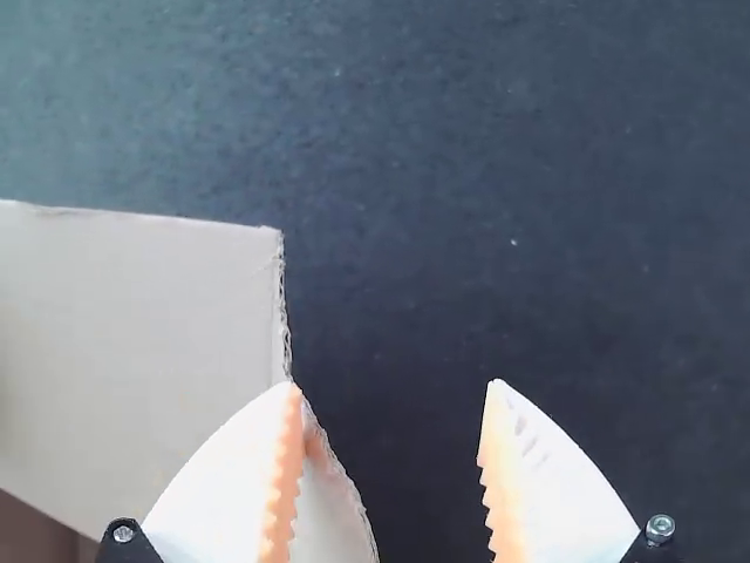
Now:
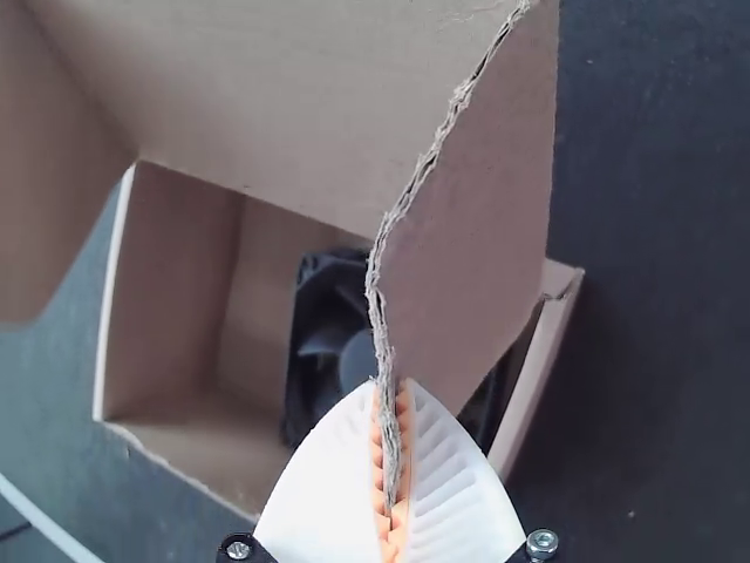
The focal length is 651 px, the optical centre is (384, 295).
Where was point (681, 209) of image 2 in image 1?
[470, 497]
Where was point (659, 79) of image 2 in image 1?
[446, 369]
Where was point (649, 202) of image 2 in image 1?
[436, 494]
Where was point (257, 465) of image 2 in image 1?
out of view
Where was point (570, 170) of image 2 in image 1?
[356, 469]
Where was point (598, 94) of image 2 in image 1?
[382, 392]
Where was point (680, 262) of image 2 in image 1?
[470, 545]
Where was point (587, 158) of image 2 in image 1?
[372, 457]
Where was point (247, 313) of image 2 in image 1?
out of view
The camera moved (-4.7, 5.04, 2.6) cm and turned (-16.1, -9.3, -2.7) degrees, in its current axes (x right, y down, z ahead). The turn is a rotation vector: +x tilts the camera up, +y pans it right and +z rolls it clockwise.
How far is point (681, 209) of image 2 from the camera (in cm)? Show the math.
Same point in image 1: (470, 497)
Lens distortion: too large to triangulate
Estimated depth ≈ 24.4 cm
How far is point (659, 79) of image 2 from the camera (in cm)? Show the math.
Same point in image 1: (446, 369)
Lens distortion: too large to triangulate
Estimated depth ≈ 24.0 cm
